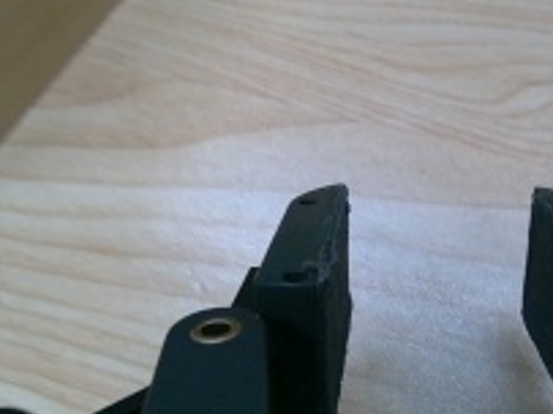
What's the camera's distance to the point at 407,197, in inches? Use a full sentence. Looking through the camera, the point at 407,197 is about 5.3 in away.
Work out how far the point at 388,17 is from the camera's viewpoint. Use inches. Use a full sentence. The point at 388,17 lies at roughly 6.7 in from the camera.
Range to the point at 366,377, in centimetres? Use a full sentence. The depth of the point at 366,377 is 11.4 cm.
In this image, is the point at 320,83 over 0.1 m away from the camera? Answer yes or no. Yes
